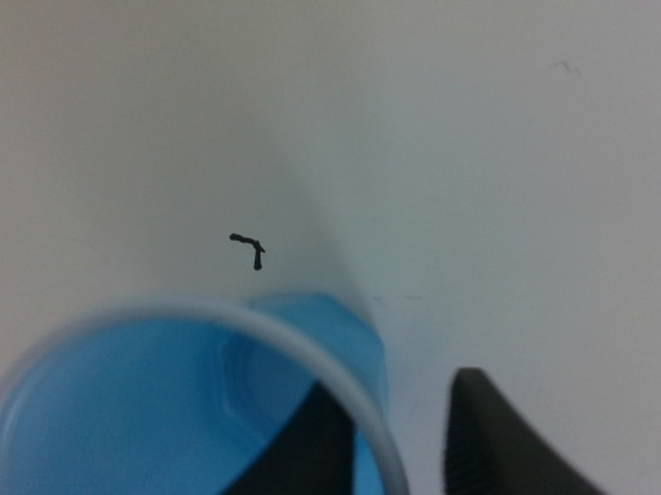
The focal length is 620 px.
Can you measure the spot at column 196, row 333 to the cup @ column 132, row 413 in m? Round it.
0.03 metres.
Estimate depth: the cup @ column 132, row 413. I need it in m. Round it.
0.15 metres.
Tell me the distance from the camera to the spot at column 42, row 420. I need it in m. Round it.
0.15 metres.
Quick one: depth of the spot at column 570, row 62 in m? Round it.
0.16 metres.
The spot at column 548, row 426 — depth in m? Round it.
0.17 metres.
